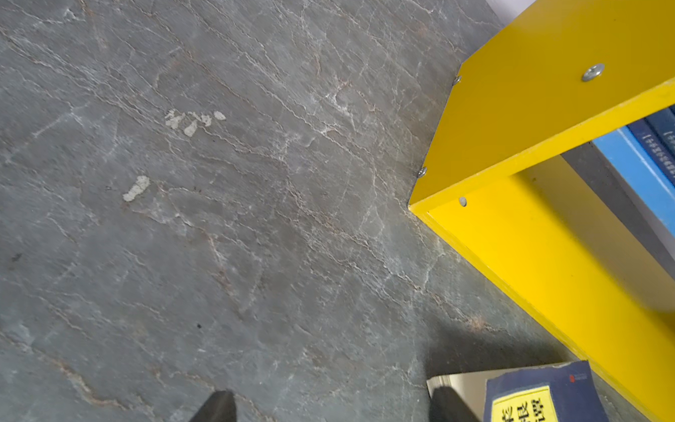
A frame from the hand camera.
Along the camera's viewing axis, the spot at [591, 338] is 35.0 cm out.
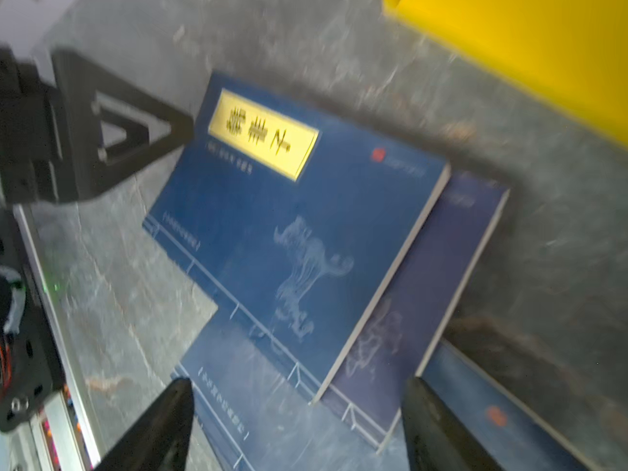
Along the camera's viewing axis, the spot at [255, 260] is 19.6 cm out.
